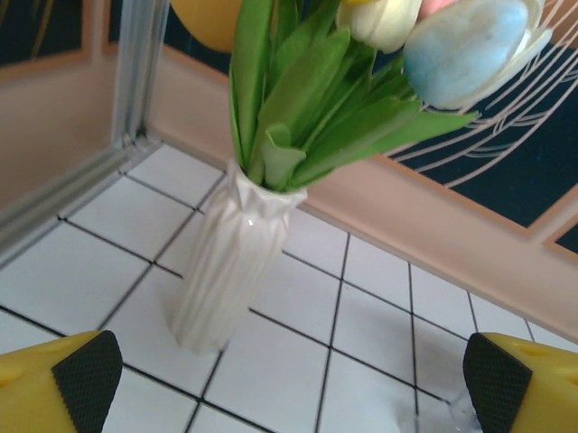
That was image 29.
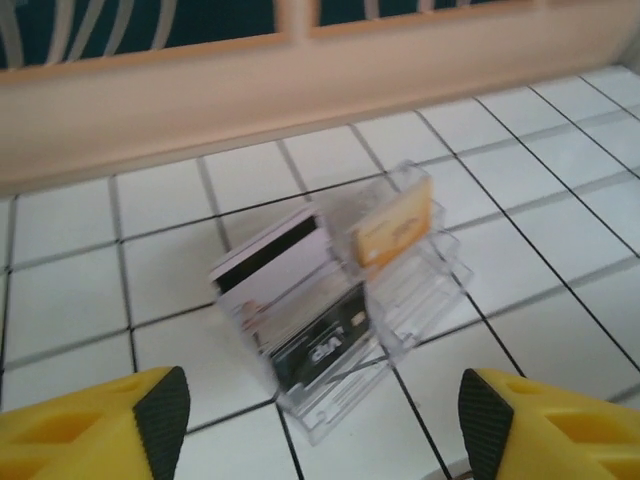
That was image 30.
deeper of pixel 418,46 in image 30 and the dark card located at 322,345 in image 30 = Pixel 418,46 in image 30
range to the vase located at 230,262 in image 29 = 23.0 cm
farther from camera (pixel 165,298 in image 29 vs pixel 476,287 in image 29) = Pixel 476,287 in image 29
